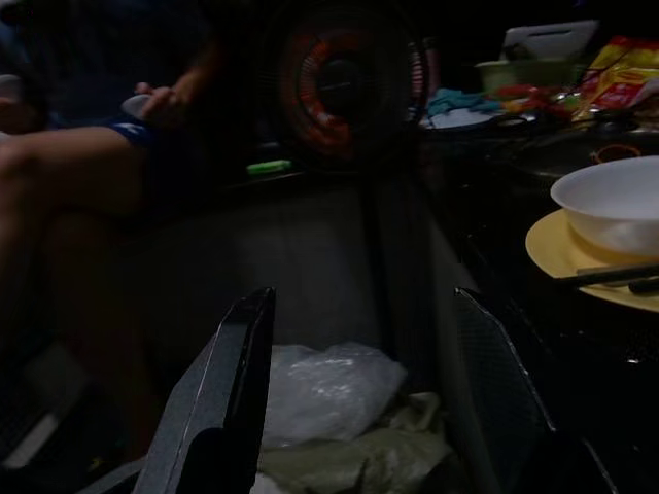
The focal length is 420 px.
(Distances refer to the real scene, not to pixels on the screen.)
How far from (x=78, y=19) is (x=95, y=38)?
4.5cm

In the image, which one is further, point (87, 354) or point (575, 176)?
point (87, 354)

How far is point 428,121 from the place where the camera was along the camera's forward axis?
39.70 inches

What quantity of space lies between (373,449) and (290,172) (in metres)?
0.585

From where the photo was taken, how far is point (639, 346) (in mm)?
251

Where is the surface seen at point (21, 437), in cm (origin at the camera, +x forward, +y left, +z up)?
(95.9, 71.0, -46.4)

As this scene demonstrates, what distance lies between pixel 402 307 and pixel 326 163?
397 mm

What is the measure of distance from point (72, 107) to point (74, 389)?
66.5cm

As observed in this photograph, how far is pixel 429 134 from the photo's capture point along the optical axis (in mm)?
978

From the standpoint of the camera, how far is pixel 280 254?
40.05 inches

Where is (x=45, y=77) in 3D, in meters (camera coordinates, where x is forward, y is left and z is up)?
(0.902, 0.612, 0.342)

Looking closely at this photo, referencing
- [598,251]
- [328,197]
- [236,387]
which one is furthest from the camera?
[328,197]

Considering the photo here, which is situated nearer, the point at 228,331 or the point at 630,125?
the point at 228,331

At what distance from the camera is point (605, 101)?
71.3 cm

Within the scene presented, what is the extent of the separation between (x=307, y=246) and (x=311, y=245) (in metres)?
0.010

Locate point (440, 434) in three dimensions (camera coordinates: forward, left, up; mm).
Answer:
(787, -209, -375)

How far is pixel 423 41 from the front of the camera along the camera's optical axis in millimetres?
761

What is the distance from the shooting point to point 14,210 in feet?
2.073

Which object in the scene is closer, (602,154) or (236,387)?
(236,387)

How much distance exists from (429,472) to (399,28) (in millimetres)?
788

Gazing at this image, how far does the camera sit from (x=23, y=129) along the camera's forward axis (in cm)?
88.7

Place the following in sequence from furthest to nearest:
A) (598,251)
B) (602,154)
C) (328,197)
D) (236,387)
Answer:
1. (328,197)
2. (602,154)
3. (598,251)
4. (236,387)

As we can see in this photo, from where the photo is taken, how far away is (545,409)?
6.7 cm
